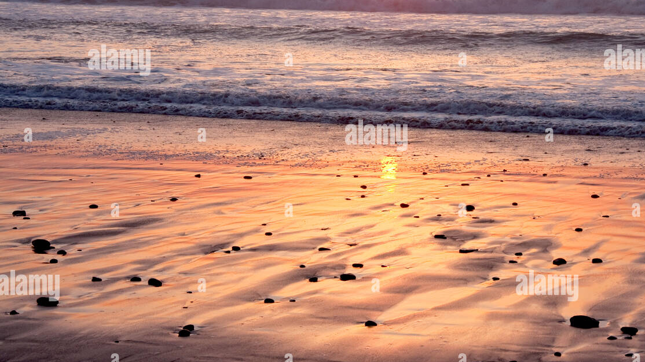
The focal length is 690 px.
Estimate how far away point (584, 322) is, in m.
4.26
